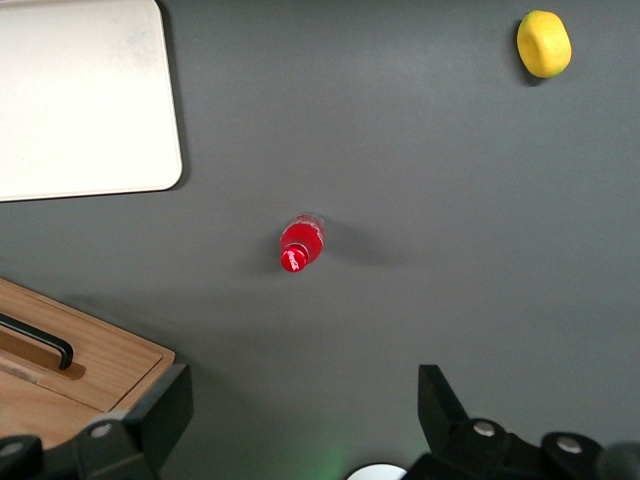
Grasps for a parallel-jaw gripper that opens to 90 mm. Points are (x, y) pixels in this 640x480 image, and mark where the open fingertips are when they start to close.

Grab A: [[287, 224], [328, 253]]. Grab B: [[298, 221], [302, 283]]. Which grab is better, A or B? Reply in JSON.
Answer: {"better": "B", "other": "slips"}

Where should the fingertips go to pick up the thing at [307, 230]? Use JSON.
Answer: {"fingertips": [[278, 237], [319, 266]]}

